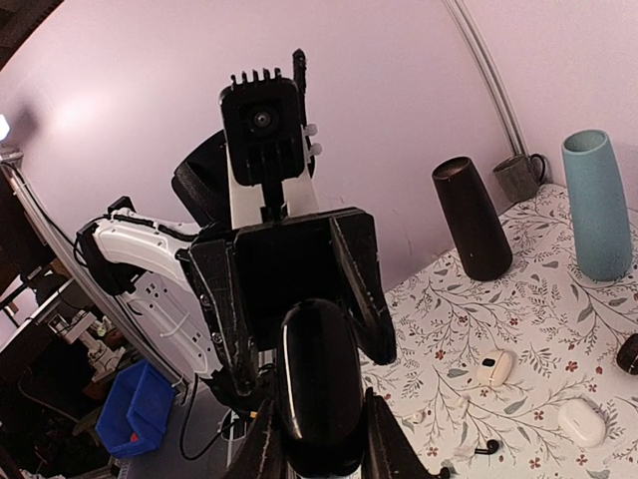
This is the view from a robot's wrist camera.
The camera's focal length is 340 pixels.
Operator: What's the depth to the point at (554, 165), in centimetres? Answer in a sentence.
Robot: It's roughly 62.2 cm from the lens.
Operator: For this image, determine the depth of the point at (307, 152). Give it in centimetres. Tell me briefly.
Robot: 16.5 cm.
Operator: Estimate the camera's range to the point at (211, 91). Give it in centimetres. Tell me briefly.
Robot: Looks like 59.4 cm.
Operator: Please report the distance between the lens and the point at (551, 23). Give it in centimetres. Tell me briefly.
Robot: About 40.1 cm from the camera.
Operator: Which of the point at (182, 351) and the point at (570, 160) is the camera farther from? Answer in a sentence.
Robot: The point at (182, 351) sits farther back.
